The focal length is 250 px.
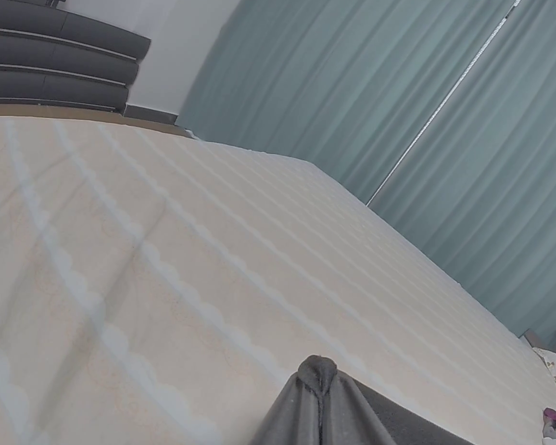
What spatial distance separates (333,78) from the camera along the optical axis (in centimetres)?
136.6

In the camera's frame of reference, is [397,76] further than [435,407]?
Yes

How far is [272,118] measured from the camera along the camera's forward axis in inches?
62.70

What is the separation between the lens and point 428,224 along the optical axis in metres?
1.221

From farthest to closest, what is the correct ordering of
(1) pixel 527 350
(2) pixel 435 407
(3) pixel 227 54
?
(3) pixel 227 54
(1) pixel 527 350
(2) pixel 435 407

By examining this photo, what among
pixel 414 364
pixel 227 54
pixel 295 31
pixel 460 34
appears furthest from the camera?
pixel 227 54

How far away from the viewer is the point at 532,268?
0.952 metres

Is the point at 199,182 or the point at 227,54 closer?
the point at 199,182

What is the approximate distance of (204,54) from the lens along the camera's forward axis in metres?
1.730

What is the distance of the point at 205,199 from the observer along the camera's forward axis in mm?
364

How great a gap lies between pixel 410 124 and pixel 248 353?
140.7 cm

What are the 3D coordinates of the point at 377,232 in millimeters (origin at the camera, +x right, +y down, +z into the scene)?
(321, 29, 767)

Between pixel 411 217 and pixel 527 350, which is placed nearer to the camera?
pixel 527 350

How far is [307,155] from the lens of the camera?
151.1 cm

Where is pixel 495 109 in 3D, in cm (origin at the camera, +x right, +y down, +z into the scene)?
(111.3, -63.9, 96.0)

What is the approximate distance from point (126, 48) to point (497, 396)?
2177 mm

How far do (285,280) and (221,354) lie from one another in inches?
5.46

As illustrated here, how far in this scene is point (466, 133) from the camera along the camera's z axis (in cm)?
106.1

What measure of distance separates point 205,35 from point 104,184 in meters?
1.934

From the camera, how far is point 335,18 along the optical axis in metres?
1.292

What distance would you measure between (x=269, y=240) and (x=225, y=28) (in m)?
2.018

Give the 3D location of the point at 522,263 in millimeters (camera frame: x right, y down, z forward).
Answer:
(1364, 206, 981)

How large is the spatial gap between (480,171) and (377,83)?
751 mm
